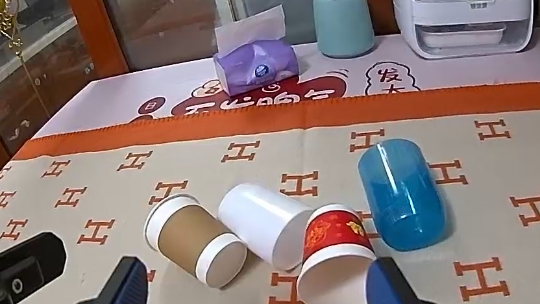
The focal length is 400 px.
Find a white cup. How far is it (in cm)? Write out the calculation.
Location: (265, 221)
Endpoints: (252, 252), (277, 192)
Size in pixels = √((277 - 252)² + (252 - 192)²) = 65 px
Physical size ≈ 6.1 cm
Depth = focal length × physical size / size in pixels = 400 × 6.1 / 65 = 37.5 cm
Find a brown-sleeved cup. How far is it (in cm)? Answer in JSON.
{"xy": [195, 241], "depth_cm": 35.2}
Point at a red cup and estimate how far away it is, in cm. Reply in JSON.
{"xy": [333, 256], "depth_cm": 28.6}
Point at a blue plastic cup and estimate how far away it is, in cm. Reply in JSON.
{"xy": [404, 195], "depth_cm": 33.7}
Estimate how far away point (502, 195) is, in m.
0.367
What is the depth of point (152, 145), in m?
0.619
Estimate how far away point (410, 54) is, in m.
0.680
